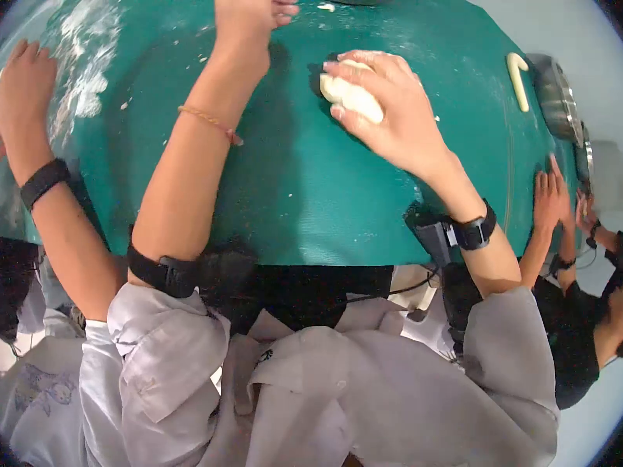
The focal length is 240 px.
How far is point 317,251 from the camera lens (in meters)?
0.26

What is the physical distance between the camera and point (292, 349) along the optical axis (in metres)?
0.25

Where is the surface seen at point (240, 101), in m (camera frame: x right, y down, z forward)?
(-0.057, -0.107, 0.167)

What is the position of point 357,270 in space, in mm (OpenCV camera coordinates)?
(79, 64, 406)

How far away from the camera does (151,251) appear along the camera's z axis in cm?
15.3

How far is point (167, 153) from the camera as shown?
0.487 feet

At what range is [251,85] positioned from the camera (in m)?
0.17

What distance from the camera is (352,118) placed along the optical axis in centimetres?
20.0

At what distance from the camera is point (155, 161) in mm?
151

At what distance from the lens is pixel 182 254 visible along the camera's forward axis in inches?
6.88

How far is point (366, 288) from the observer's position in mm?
408
